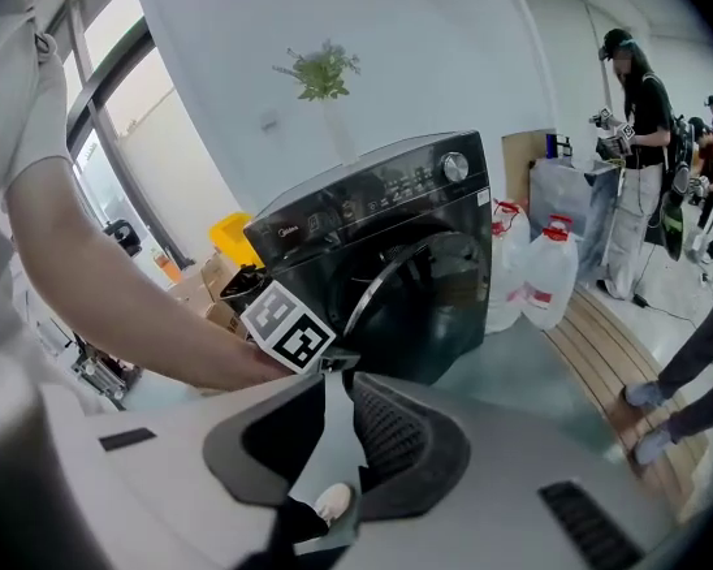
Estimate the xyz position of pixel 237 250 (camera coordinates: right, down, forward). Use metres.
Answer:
(-0.739, -0.214, 1.095)

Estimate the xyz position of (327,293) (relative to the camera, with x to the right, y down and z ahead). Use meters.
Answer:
(-0.075, 0.022, 0.503)

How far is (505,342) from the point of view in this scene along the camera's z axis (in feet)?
2.53

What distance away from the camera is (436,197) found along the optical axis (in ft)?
1.27

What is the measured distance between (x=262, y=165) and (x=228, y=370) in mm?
1023

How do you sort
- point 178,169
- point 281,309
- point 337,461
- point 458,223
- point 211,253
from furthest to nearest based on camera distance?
1. point 211,253
2. point 178,169
3. point 337,461
4. point 458,223
5. point 281,309

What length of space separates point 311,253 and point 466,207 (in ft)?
1.22

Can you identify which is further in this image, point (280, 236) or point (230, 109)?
point (230, 109)

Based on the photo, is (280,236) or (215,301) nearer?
(280,236)

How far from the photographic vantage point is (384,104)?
77.8 cm

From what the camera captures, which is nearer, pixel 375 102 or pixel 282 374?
pixel 282 374

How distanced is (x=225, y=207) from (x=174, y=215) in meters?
0.48

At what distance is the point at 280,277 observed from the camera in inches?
18.08

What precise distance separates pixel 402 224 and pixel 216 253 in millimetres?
1375

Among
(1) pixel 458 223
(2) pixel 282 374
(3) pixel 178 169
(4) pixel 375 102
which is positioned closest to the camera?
(2) pixel 282 374

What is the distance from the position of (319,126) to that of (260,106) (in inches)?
12.29

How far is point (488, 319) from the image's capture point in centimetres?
75.2

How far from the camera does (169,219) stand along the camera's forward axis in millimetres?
1120

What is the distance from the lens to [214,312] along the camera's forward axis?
103.4 cm

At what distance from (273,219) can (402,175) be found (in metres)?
0.27

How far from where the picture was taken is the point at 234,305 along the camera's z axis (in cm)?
98.2

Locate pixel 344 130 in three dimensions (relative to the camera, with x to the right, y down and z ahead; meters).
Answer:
(-0.028, -0.431, 0.467)

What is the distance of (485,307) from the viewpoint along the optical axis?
0.64 m
